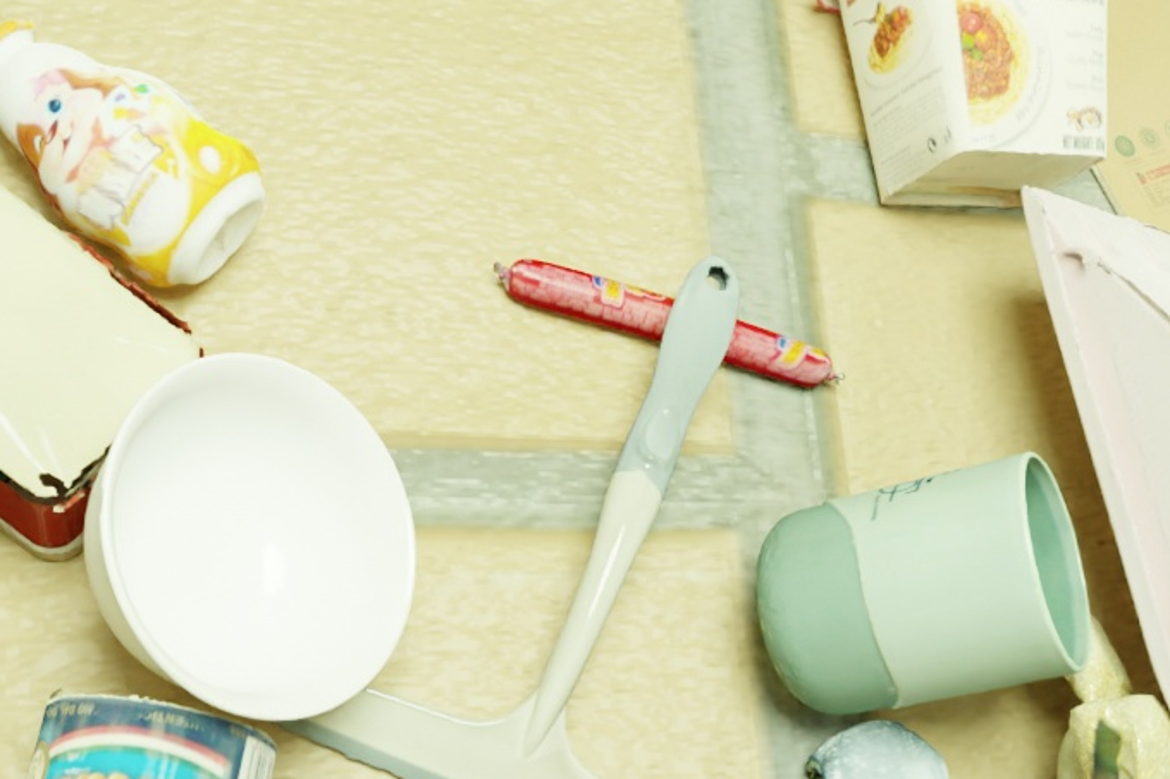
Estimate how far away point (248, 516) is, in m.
0.49
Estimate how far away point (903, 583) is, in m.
0.56
